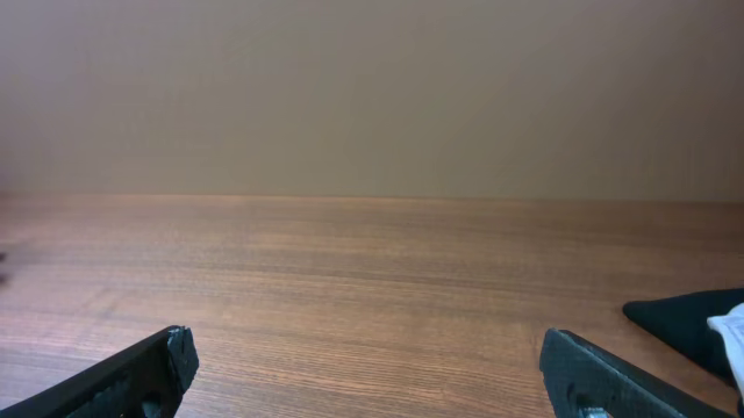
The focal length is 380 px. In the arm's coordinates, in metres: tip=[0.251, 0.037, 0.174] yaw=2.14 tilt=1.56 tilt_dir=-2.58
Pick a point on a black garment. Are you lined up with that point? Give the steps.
Black garment: pixel (672, 318)
Going straight down, the gripper lands: below the picture
Error right in the picture ≈ 0.254 m
Error up in the picture ≈ 0.183 m
Picture right, in the arm's axes = (cos(yaw), sin(yaw)) = (cos(2.14), sin(2.14)) = (-0.539, 0.842)
Picture up, in the arm's axes = (-sin(yaw), cos(yaw)) = (-0.842, -0.539)
Move = error right × picture right + error up × picture up = 0.254 × (-0.539, 0.842) + 0.183 × (-0.842, -0.539) = (-0.291, 0.115) m
New position = tip + move = (0.251, 0.037) + (-0.291, 0.115) = (-0.040, 0.152) m
Distance to move = √((-0.291)² + 0.115²) = 0.313 m
Lined up (within 0.02 m)? 0.313 ≥ 0.02, so no
